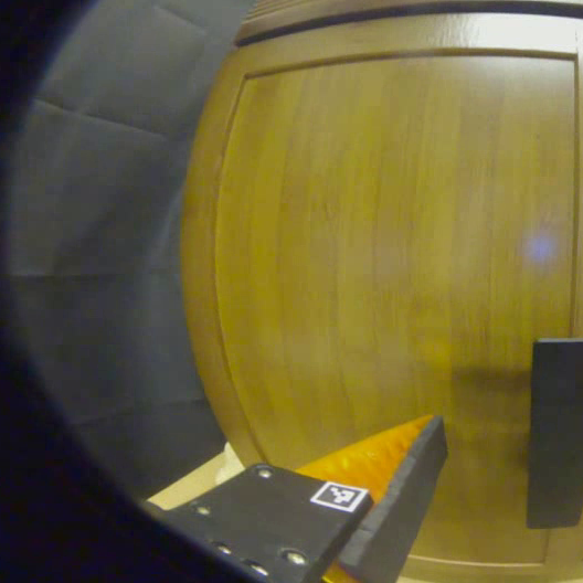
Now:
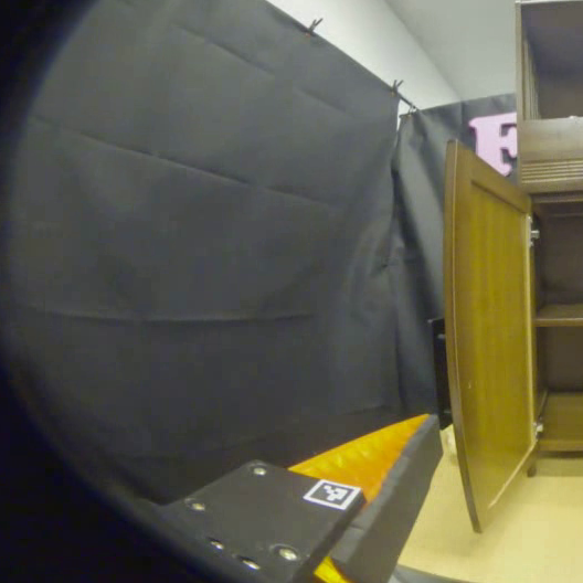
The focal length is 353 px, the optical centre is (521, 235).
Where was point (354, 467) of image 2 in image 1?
on the gripper
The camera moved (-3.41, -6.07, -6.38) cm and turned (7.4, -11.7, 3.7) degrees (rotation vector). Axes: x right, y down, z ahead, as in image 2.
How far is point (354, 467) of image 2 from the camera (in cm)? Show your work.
Match in image 1: it moves with the camera, so can't triangulate
Depth ≈ 8.4 cm
